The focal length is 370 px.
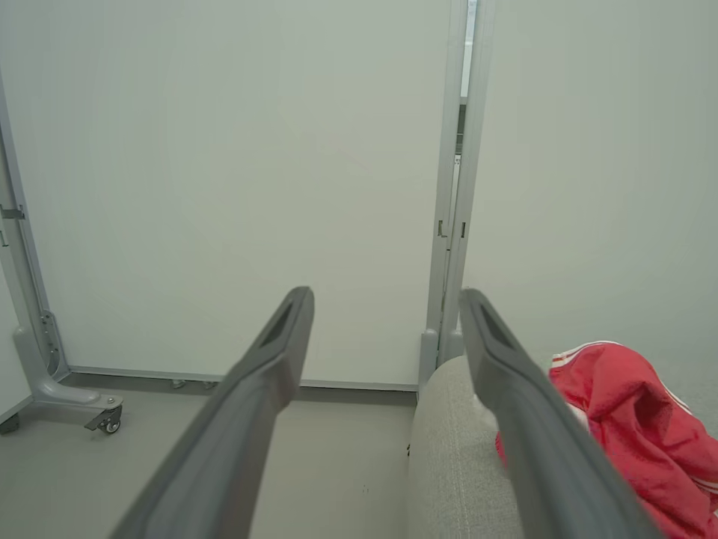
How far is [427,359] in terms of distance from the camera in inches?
35.15

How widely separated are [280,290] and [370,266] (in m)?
0.22

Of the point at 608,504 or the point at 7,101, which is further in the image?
the point at 7,101

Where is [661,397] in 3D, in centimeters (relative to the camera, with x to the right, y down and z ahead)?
(21.9, 9.3, 25.1)

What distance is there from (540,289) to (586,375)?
55.6 cm

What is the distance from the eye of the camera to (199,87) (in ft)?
2.51

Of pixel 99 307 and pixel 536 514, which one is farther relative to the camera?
pixel 99 307

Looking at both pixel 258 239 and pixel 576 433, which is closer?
pixel 576 433

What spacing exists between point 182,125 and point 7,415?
74.7 cm

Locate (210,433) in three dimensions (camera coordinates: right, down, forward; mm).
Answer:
(-26, 29, 65)

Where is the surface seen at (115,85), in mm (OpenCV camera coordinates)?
(-515, -388, 771)

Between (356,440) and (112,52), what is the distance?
3.246 ft

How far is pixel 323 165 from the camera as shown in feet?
2.61

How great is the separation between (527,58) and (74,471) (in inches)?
49.74

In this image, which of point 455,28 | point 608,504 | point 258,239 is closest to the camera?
point 608,504

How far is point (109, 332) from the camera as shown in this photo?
95.2cm

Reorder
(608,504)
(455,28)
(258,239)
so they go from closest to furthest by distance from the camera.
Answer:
(608,504)
(455,28)
(258,239)

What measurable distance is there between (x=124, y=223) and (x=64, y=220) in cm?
15.0

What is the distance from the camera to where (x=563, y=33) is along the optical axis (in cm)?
69.2

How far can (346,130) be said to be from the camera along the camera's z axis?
0.77 metres

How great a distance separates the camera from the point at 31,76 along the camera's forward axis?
772 millimetres

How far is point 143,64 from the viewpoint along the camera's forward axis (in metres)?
0.76

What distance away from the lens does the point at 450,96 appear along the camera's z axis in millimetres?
741
